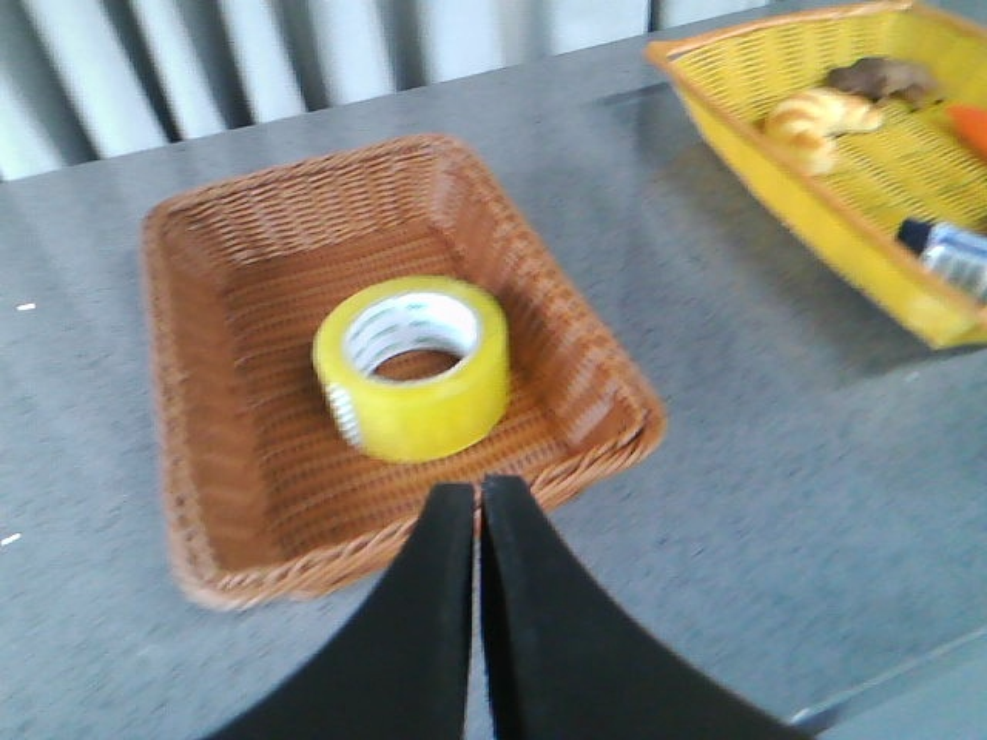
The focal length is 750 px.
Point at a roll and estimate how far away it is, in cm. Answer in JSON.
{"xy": [420, 420], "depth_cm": 40.5}
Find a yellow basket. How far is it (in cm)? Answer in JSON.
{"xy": [902, 170], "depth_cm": 59.8}
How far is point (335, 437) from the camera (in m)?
0.453
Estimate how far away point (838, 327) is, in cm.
50.1
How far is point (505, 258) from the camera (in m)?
0.508
